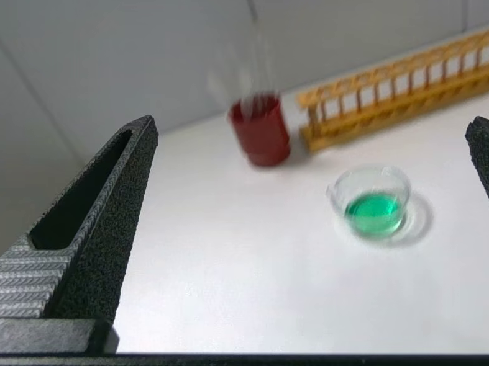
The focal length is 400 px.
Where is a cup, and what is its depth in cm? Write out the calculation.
Location: (259, 129)
Opposite edges: (251, 98), (268, 166)
Size in pixels = sqrt((268 - 251)^2 + (166 - 98)^2) = 70 px
True size ≈ 10.6 cm
Depth = focal length * true size / size in pixels = 400 * 10.6 / 70 = 60.6 cm
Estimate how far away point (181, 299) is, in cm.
43.9
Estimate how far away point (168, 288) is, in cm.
45.7
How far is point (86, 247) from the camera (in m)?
0.078
